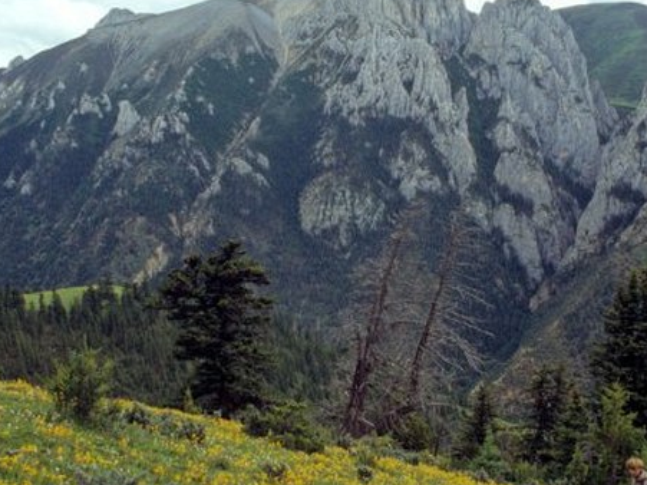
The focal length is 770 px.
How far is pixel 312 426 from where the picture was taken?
22.6 metres

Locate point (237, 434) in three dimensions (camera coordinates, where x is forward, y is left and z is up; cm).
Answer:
(2227, 248, -557)

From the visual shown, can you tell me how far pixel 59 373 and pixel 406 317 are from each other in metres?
24.5

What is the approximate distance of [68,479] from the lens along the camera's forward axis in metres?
12.4

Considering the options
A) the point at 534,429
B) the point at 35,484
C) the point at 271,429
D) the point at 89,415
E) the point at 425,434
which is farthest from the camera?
the point at 534,429

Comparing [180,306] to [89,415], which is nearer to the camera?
[89,415]

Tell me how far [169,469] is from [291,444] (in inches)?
274

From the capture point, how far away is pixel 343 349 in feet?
137

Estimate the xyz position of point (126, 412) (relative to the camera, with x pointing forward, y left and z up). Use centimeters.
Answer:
(1962, 496, -432)

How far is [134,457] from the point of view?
1519 centimetres

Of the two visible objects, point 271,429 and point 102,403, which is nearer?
point 102,403

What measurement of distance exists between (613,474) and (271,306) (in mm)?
20588

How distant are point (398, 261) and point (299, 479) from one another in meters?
24.2

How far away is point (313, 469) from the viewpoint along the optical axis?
1795 centimetres

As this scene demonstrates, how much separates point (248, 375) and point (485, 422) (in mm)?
18842

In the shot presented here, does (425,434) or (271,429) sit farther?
(425,434)

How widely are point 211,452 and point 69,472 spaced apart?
4.79 m

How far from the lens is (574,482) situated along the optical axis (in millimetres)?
23230

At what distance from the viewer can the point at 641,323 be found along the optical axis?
42265 mm

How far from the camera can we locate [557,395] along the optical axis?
50288 millimetres

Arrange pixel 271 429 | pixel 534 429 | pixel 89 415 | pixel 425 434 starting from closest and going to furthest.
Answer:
pixel 89 415 → pixel 271 429 → pixel 425 434 → pixel 534 429

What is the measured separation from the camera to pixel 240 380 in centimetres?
3879

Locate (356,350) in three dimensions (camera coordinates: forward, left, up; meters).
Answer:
(38.95, -1.70, -5.54)
